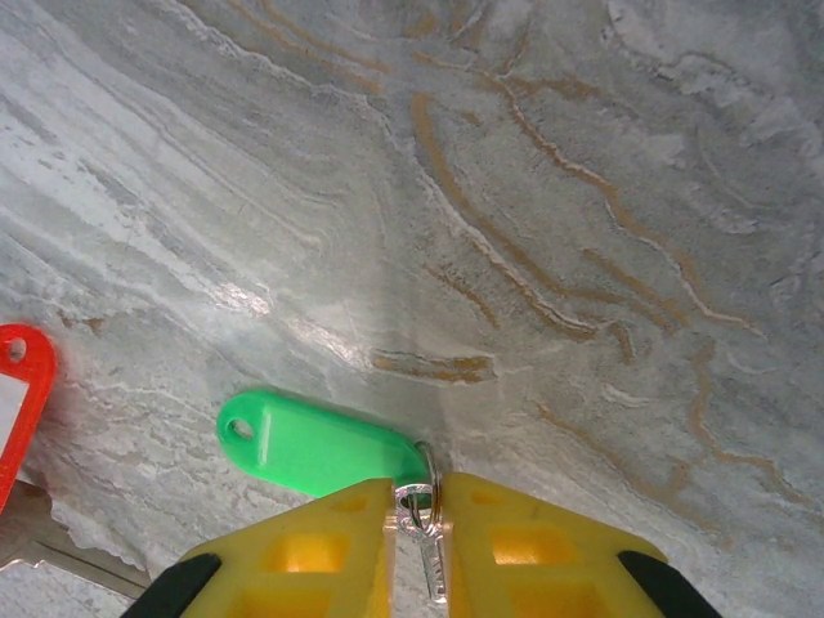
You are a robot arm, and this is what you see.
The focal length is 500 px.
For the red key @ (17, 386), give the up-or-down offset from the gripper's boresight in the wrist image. up by 0.007 meters
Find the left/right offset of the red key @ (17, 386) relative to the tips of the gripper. left by 0.092 meters
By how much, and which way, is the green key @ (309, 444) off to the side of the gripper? left by 0.024 meters
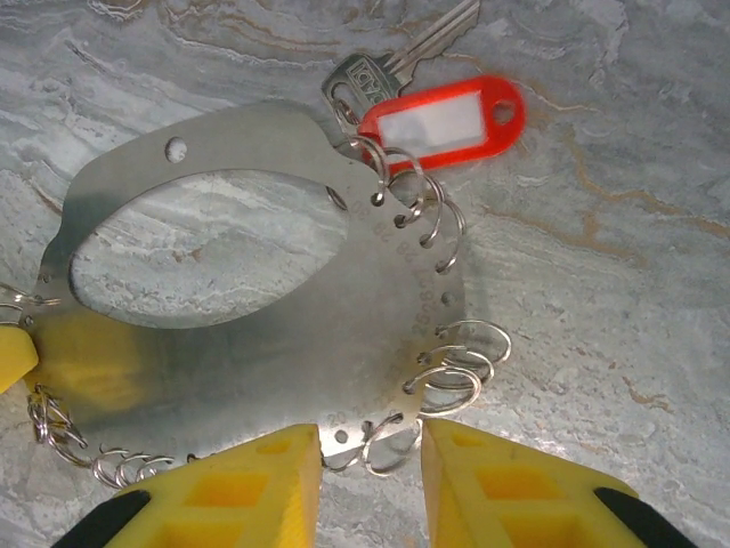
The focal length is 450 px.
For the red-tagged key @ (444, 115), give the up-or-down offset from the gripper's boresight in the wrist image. up by 0.058 meters
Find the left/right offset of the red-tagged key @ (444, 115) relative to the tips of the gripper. right by 0.022 meters
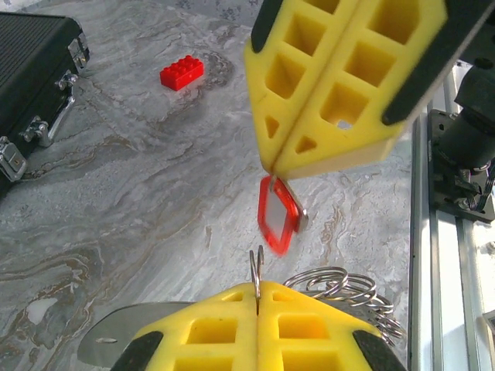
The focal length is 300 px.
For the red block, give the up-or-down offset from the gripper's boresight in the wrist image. up by 0.032 meters
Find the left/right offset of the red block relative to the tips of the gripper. left by 0.106 meters
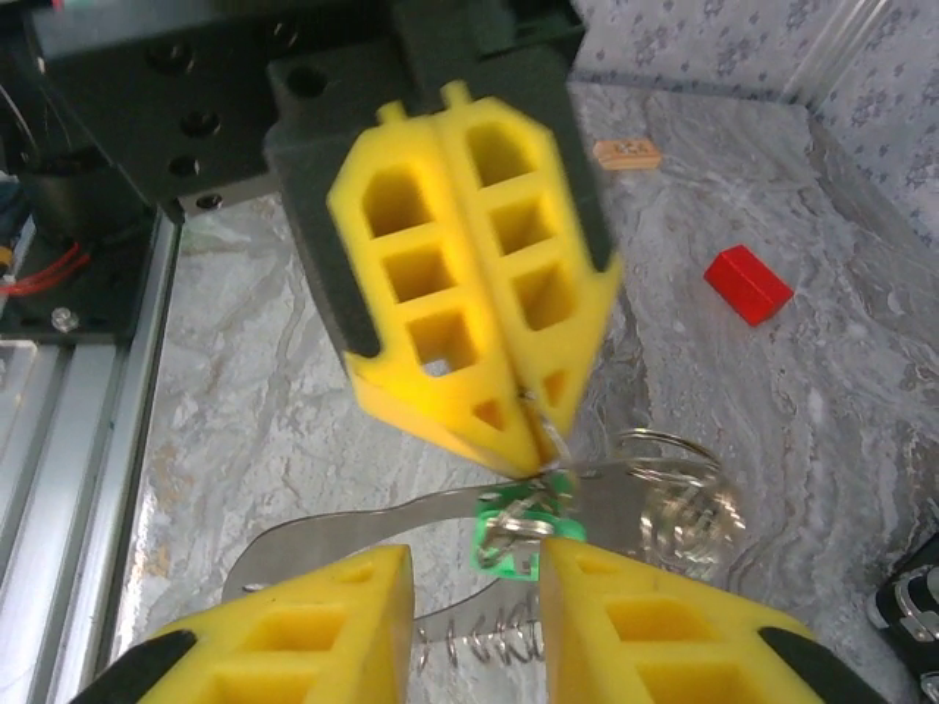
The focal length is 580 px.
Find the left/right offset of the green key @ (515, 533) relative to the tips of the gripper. right by 0.007 meters
